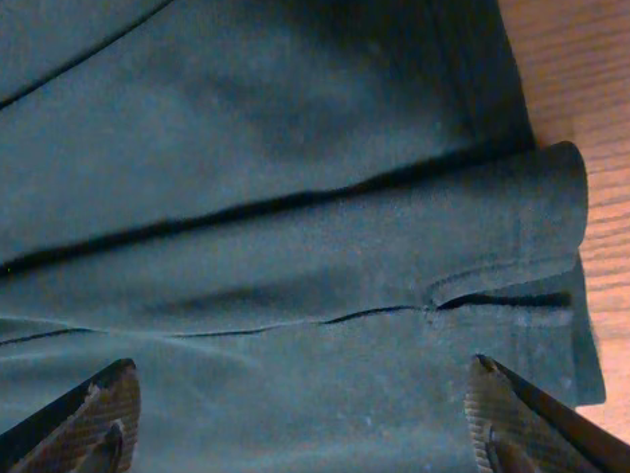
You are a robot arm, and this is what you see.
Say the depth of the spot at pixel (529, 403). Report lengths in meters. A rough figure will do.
0.07m
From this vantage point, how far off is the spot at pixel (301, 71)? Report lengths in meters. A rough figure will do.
0.15m
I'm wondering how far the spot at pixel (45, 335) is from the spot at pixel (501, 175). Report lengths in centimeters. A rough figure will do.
20cm
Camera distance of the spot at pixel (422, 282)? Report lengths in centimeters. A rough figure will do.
17cm
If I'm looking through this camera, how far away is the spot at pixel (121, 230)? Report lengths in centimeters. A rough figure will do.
17cm
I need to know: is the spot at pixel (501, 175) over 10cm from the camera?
yes
